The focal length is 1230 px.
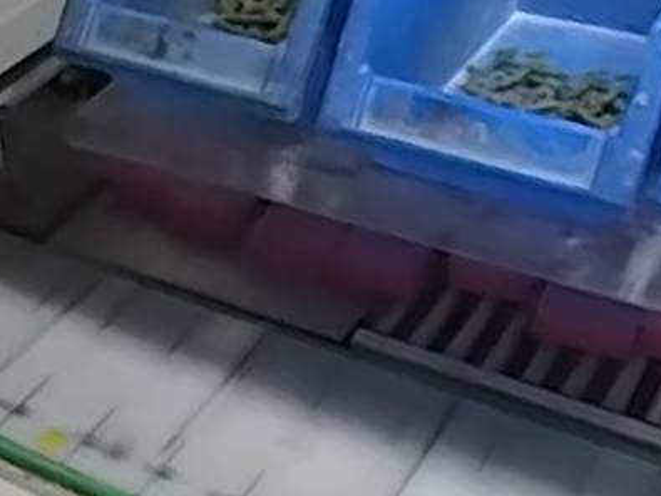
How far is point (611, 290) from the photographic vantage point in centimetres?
44.2

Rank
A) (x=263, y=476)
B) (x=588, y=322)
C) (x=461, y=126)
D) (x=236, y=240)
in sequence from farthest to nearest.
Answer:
(x=236, y=240), (x=588, y=322), (x=263, y=476), (x=461, y=126)

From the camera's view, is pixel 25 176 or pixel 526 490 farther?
pixel 25 176

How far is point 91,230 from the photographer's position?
64.5 centimetres

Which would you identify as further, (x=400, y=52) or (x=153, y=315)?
(x=153, y=315)

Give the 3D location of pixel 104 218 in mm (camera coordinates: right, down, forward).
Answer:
(-119, -15, 647)

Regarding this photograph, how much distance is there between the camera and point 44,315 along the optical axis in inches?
23.11

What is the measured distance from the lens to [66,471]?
0.510 m

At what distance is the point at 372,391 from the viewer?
53.9 centimetres

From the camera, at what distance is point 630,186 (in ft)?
1.380

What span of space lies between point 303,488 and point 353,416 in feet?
0.149

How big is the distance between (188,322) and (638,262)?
0.733ft

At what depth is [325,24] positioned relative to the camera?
471mm

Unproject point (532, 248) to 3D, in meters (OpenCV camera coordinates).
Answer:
(0.075, 0.000, 0.462)

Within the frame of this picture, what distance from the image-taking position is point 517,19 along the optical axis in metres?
0.583

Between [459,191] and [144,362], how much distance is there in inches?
6.69

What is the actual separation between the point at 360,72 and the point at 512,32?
14.3 centimetres

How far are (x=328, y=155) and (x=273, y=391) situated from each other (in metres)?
0.109

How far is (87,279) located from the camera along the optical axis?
24.06 inches

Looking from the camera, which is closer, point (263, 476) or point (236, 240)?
point (263, 476)

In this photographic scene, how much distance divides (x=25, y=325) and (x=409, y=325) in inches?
7.12

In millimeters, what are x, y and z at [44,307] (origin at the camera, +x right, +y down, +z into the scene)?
(-138, 29, 591)

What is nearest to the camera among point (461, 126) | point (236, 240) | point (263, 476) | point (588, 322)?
point (461, 126)
